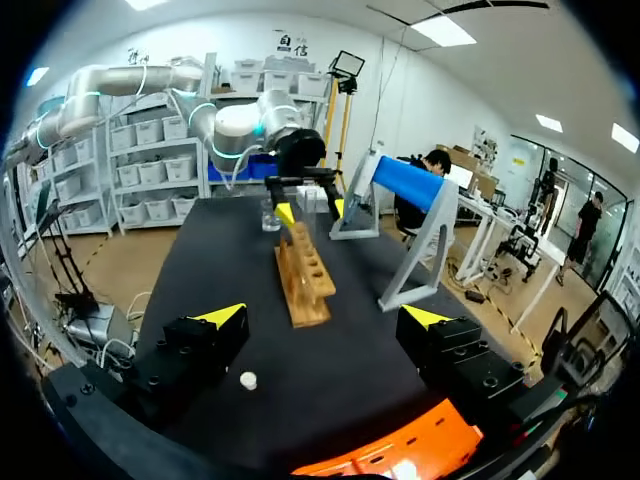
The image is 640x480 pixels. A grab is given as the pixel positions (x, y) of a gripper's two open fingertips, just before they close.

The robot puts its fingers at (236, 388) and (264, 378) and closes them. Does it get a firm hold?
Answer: Yes

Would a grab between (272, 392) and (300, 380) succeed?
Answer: No

